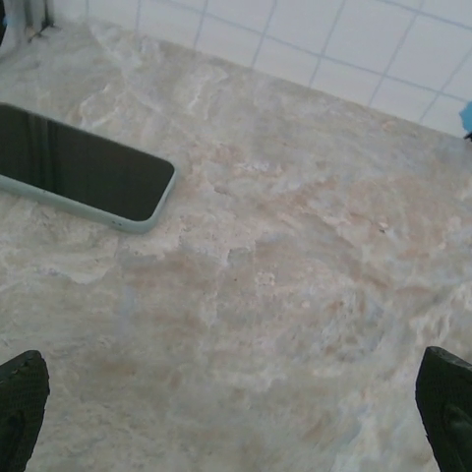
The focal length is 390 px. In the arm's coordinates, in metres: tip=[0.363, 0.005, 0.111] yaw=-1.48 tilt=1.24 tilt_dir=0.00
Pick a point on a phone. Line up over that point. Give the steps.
Phone: pixel (10, 147)
Spot straight below the gripper: (173, 469)
Offset right in the picture: about -0.132 m
Offset up in the picture: about 0.182 m
Picture right, in the arm's axes = (cos(yaw), sin(yaw)) = (cos(-1.48), sin(-1.48)) = (0.091, -0.996)
Picture up, in the arm's axes = (-sin(yaw), cos(yaw)) = (0.996, 0.091)
Move = offset right * picture right + offset up * picture up = -0.132 * (0.091, -0.996) + 0.182 * (0.996, 0.091) = (0.169, 0.148) m
New position = tip + move = (0.363, 0.005) + (0.169, 0.148) = (0.532, 0.153) m
Distance to move = sqrt(0.169^2 + 0.148^2) = 0.225 m
Lined up before the move (within 0.02 m)? 0.225 >= 0.02, so no
